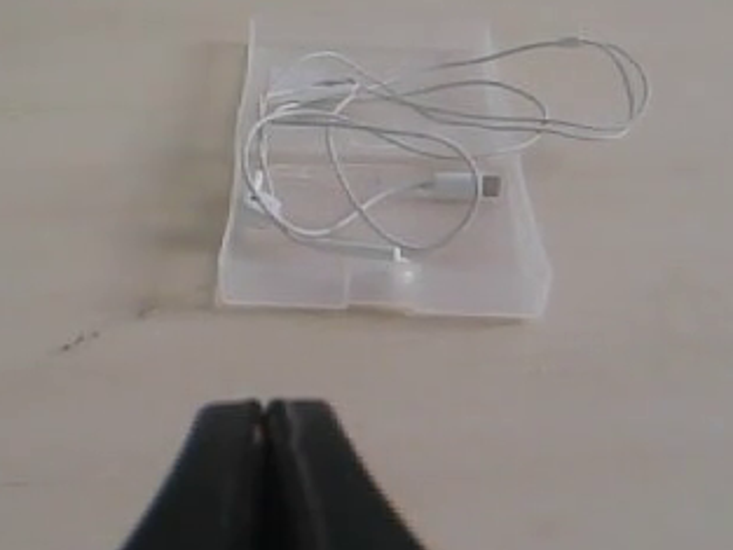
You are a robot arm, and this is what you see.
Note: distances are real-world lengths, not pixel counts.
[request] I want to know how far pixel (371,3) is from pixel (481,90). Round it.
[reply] 9 cm.
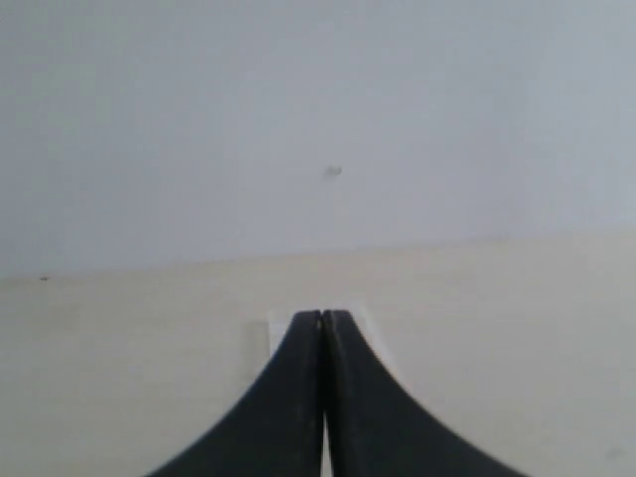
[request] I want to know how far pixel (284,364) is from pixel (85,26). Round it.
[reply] 59 cm.
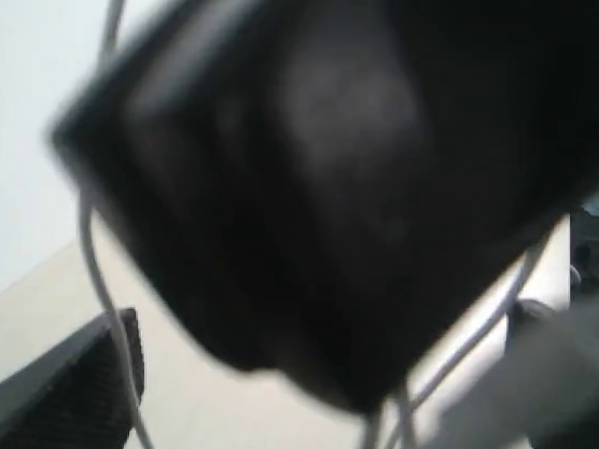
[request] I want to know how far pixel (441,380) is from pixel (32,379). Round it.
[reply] 55 cm.
